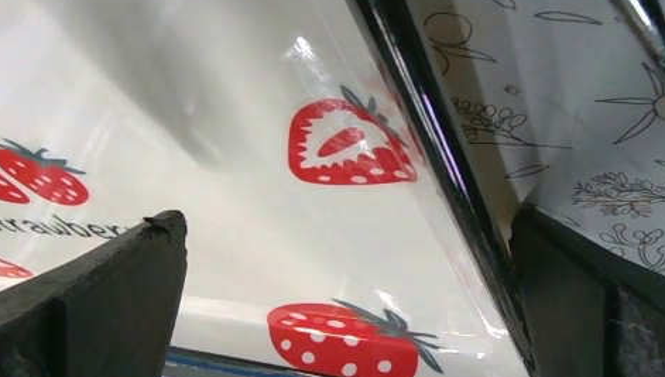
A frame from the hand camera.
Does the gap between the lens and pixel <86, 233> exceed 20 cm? yes
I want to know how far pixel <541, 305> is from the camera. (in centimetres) Depth: 12.6 cm.
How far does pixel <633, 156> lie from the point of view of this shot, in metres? It's about 0.117 m away.
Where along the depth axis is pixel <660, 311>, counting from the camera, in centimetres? Close to 8.3 cm.
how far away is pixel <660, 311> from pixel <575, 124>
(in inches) It comes to 1.7 in.
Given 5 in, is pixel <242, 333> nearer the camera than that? no
